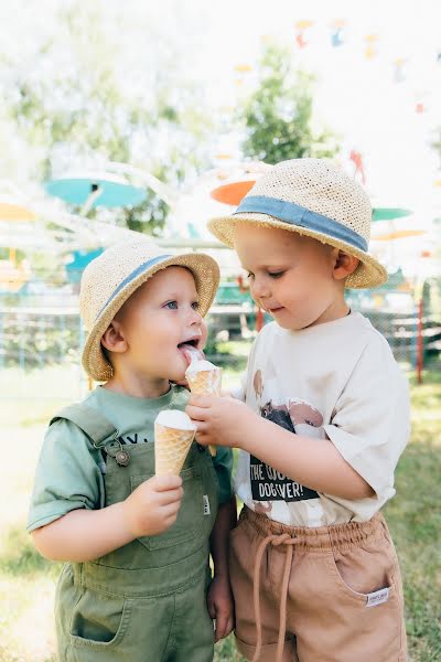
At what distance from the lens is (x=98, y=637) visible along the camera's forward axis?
155 centimetres

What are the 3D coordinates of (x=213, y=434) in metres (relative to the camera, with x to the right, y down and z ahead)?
(-0.02, 0.26, 1.47)

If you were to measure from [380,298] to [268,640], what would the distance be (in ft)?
37.7

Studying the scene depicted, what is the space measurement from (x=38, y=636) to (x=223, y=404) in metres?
1.76

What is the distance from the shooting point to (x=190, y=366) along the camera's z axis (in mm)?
1519

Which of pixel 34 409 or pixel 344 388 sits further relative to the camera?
pixel 34 409

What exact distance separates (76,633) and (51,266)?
15440 millimetres

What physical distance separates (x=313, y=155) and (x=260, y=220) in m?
19.8

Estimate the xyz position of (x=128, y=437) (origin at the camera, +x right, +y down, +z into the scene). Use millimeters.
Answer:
(-253, 293, 1577)

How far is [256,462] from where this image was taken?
1765 millimetres

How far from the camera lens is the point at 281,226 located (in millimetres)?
1507

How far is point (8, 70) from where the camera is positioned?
2002cm

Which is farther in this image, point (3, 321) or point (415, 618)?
point (3, 321)

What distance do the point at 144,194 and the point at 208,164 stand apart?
13753 mm

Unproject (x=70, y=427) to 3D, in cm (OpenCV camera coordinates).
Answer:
(-40, 25, 151)

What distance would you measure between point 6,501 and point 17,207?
484 centimetres

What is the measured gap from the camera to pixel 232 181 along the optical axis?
606 centimetres

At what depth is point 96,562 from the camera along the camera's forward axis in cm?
155

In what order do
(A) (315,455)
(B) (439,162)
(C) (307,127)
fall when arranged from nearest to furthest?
(A) (315,455) < (B) (439,162) < (C) (307,127)

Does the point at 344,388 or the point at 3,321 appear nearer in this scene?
the point at 344,388

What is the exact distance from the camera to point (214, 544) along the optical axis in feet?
6.29

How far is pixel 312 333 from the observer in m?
1.68

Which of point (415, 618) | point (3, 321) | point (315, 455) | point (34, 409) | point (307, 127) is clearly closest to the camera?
point (315, 455)
